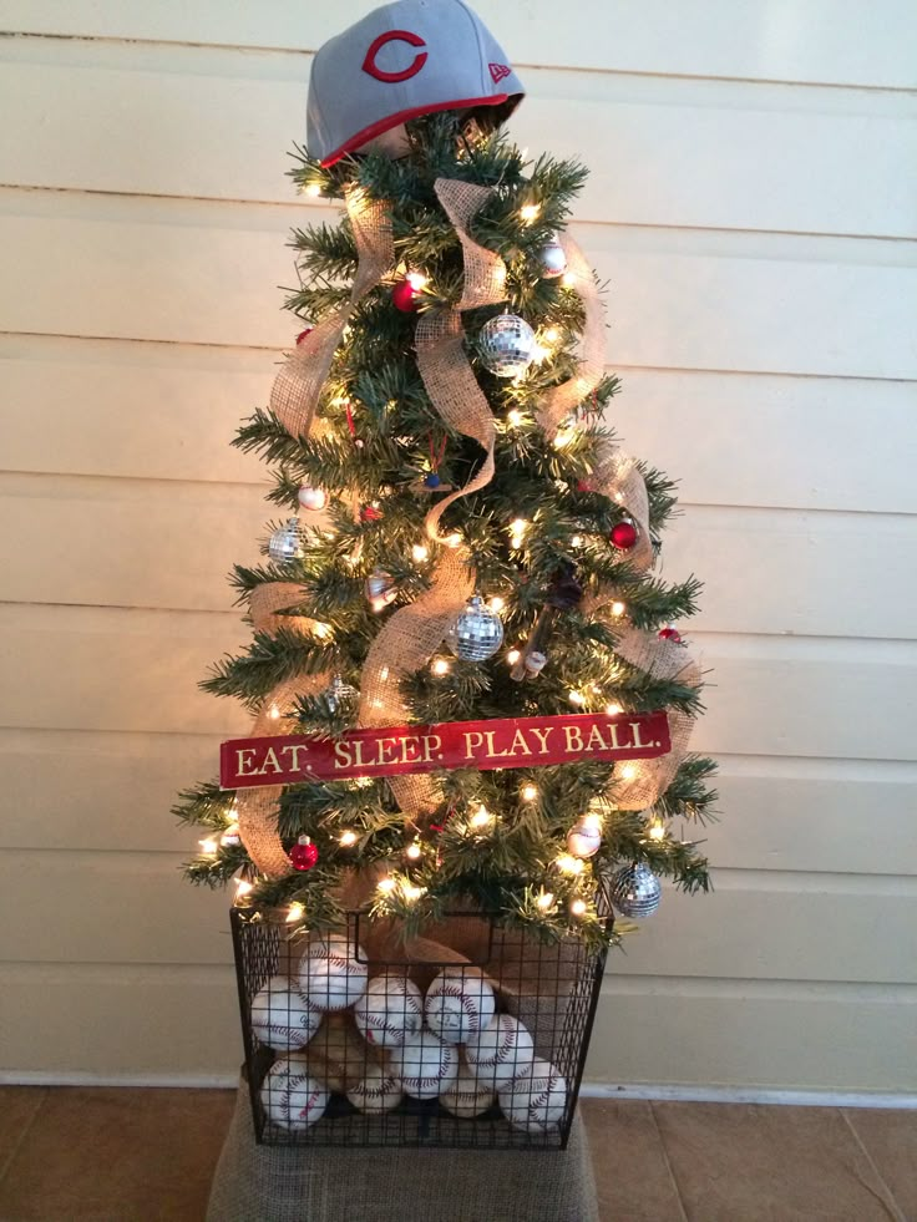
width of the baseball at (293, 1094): 0.08 metres.
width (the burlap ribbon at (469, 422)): 0.05 metres.
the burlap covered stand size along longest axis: 0.39 metres.
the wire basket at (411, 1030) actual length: 0.35 metres.
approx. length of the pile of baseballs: 0.32 metres.
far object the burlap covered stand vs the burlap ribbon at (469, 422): The burlap covered stand.
